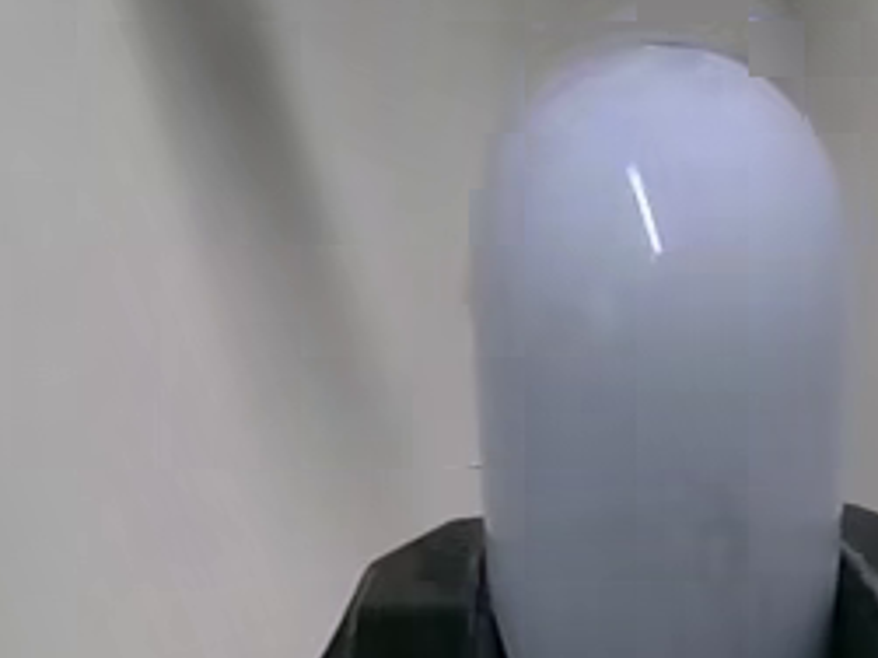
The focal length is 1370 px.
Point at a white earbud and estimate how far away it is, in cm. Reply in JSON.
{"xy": [659, 222], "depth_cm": 7.0}
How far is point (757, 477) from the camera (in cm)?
7.1
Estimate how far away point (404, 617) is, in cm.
7.5
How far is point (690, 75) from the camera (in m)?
0.076
